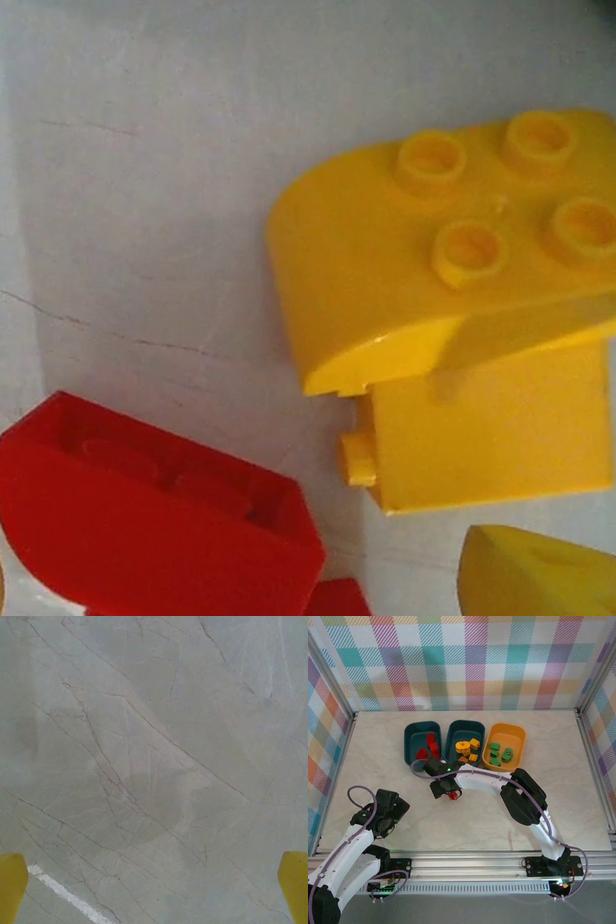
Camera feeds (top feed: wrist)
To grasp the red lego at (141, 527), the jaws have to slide left.
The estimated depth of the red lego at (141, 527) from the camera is 8.6 cm.
